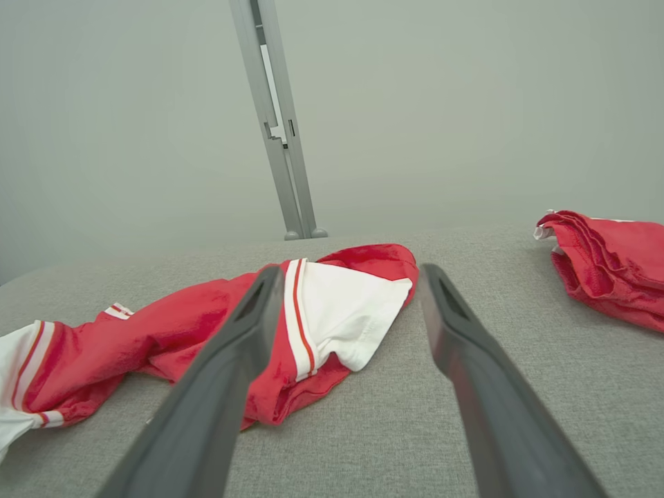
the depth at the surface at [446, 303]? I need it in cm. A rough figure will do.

Maybe 9 centimeters.

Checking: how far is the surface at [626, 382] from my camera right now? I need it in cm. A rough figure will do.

The surface at [626, 382] sits about 23 centimeters away.

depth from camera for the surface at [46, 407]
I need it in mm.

268 millimeters, roughly.

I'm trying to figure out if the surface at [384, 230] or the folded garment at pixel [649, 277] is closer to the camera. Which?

The folded garment at pixel [649, 277] is closer to the camera.

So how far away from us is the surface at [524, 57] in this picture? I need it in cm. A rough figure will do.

Roughly 63 centimeters from the viewpoint.

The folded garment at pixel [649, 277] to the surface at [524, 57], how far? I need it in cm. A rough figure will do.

Around 55 centimeters.

